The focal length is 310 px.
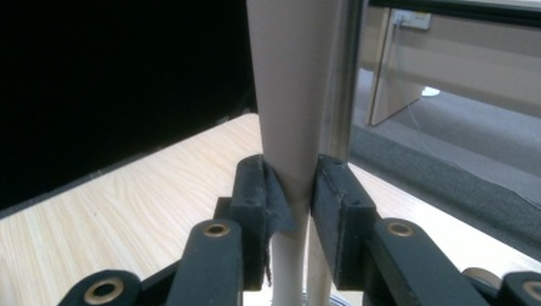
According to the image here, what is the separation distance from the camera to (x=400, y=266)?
0.058m

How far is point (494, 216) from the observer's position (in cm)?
145.9

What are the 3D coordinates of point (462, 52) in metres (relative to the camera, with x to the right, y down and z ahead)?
(0.912, -0.478, 1.505)

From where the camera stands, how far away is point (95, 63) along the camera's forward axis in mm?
531

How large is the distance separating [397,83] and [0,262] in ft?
6.591

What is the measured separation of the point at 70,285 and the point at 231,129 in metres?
0.407

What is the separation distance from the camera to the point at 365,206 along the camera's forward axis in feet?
0.243

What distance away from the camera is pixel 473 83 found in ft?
5.035

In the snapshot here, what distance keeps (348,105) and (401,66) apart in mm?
1788

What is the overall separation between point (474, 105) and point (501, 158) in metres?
0.621

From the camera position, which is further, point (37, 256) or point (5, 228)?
point (5, 228)

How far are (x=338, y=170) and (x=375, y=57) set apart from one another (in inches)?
72.64

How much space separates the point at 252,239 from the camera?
0.248 feet

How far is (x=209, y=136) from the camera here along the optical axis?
66.0 cm

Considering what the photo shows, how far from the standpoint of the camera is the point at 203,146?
2.058 ft

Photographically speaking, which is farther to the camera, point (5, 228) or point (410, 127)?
point (410, 127)

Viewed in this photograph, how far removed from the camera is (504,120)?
208.1 centimetres

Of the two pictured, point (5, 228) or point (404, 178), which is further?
point (404, 178)

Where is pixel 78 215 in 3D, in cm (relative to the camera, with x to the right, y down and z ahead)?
(-30.4, 9.8, 47.7)

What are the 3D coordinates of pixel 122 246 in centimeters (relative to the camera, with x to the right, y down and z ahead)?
(-20.8, 13.2, 42.6)

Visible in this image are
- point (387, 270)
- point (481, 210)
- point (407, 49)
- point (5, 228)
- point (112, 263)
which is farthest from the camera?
point (407, 49)

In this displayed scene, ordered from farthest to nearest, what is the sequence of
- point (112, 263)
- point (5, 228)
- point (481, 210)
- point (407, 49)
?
point (407, 49)
point (481, 210)
point (5, 228)
point (112, 263)

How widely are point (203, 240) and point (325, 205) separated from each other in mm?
36
